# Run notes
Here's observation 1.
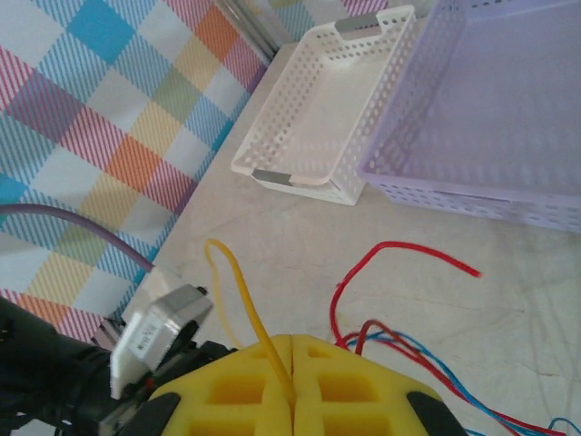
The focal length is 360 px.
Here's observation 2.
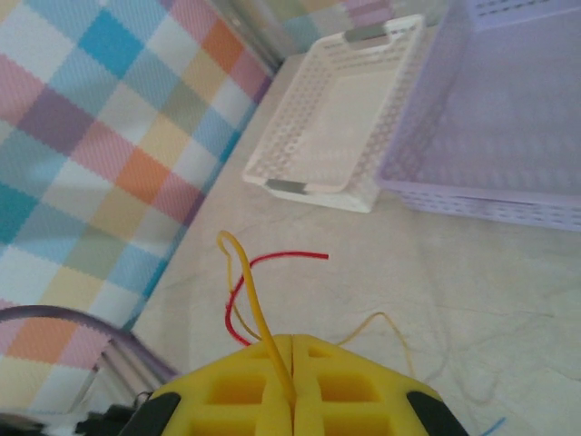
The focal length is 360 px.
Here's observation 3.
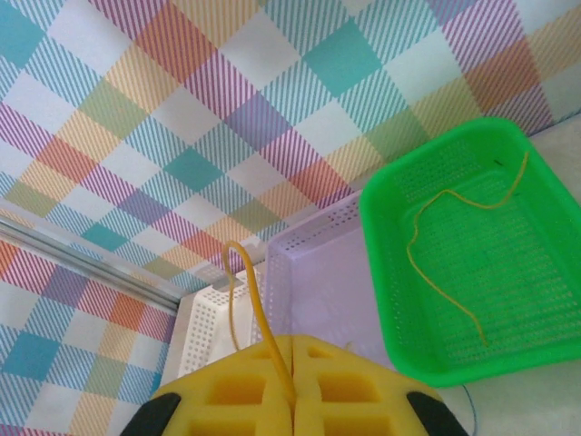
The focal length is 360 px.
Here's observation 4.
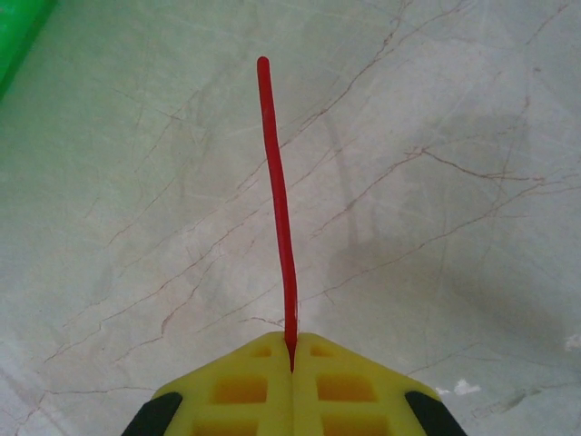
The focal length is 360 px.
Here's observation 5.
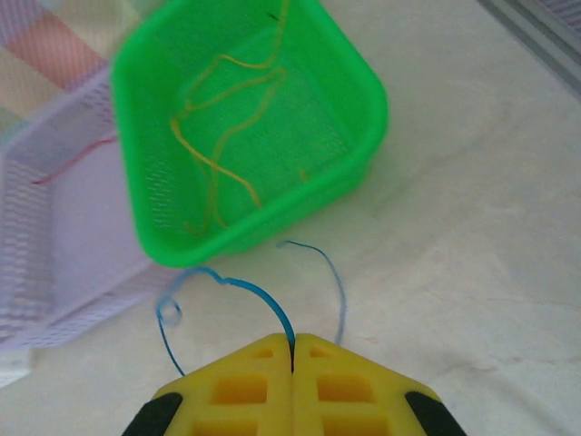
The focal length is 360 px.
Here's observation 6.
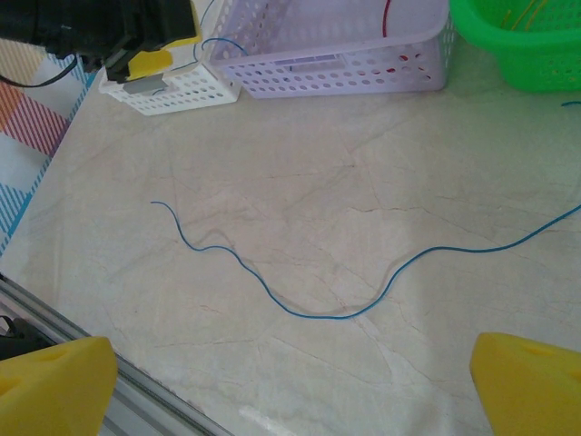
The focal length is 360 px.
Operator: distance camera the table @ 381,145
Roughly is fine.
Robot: About 356 mm
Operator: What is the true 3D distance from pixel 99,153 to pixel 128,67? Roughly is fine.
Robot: About 282 mm
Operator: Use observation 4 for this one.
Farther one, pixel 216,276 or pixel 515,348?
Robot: Pixel 216,276
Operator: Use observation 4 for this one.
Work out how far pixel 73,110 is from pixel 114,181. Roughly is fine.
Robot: About 34 mm
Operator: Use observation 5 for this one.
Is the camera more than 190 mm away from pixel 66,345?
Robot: Yep
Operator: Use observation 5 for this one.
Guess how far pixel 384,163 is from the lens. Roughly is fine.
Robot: About 376 mm
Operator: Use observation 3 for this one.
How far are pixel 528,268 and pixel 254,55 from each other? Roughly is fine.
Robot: About 493 mm
